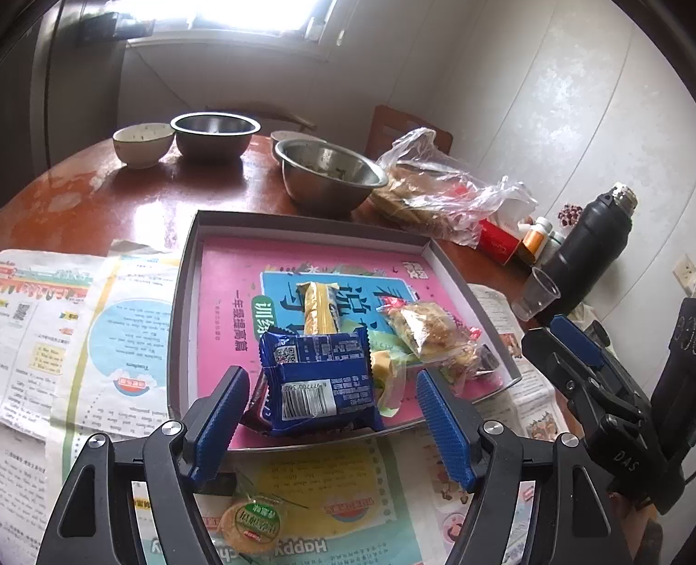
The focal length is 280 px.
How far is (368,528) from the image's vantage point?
0.138m

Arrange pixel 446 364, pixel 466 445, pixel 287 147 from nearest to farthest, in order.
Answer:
pixel 466 445, pixel 446 364, pixel 287 147

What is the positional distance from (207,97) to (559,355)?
1382 millimetres

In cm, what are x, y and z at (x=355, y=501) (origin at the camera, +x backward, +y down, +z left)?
(-15.1, 14.9, -0.7)

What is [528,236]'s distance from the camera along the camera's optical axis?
0.558 metres

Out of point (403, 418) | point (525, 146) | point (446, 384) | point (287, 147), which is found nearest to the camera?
point (446, 384)

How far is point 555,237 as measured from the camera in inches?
21.10

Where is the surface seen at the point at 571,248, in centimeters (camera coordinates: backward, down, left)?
(-36.6, -6.3, -37.8)

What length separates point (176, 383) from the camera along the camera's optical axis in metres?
0.141

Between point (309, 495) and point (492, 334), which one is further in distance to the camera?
point (492, 334)

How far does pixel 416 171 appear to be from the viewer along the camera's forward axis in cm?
43.2

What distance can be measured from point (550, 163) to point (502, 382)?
92.1cm

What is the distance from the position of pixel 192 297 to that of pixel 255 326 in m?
0.060

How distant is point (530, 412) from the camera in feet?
0.867

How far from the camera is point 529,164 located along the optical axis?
32.83 inches

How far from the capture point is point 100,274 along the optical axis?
0.636 ft

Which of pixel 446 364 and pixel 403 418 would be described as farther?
pixel 446 364

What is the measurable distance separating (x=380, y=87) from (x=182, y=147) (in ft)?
3.727

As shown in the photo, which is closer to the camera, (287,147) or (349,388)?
(349,388)

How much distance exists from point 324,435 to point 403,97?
1510 millimetres

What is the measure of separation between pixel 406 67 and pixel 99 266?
1.473 m

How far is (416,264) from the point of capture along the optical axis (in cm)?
37.4

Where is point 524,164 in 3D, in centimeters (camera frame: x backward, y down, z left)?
(-85.6, -45.6, -67.3)
